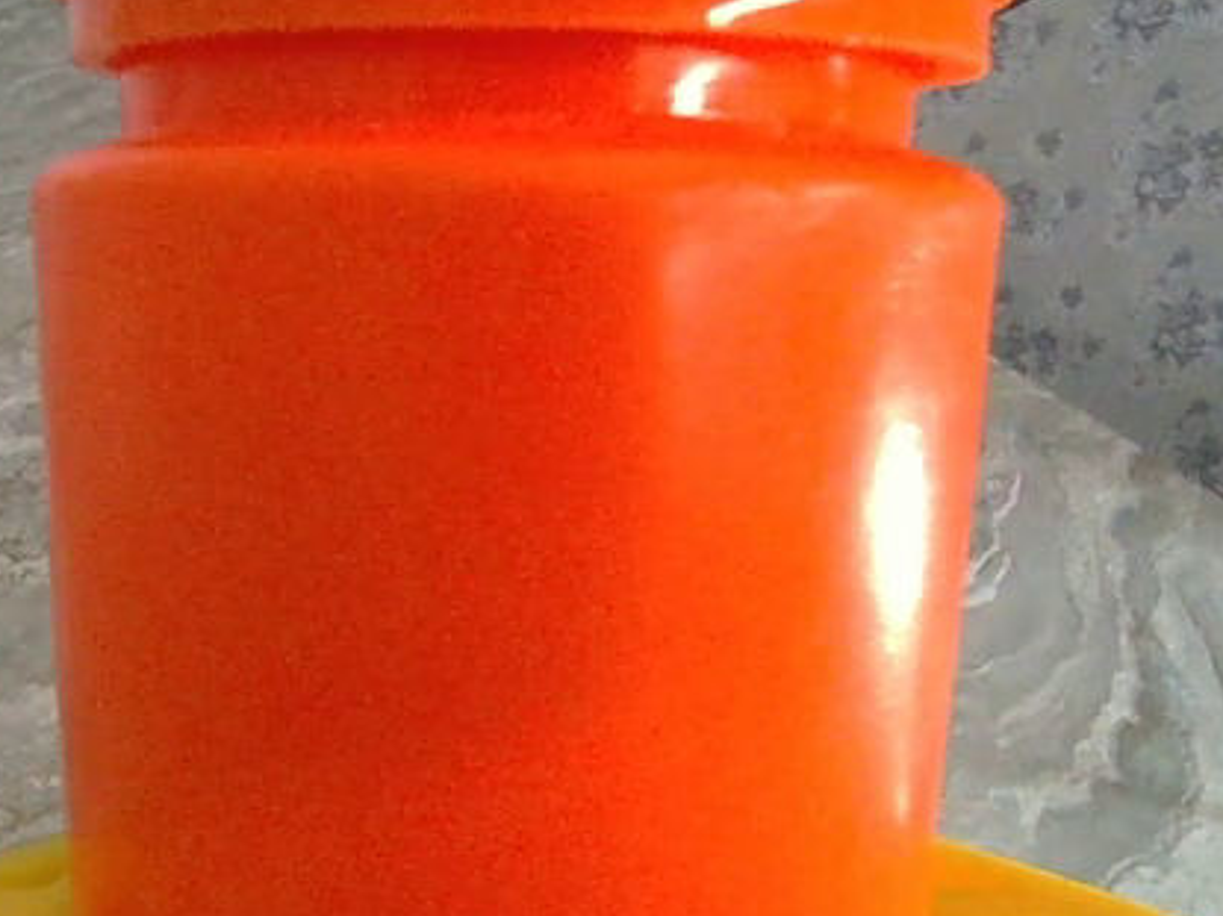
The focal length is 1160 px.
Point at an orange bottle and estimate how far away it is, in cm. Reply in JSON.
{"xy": [514, 287], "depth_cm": 4.7}
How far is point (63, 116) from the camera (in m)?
0.515
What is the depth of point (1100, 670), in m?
0.465
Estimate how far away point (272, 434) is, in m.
0.050
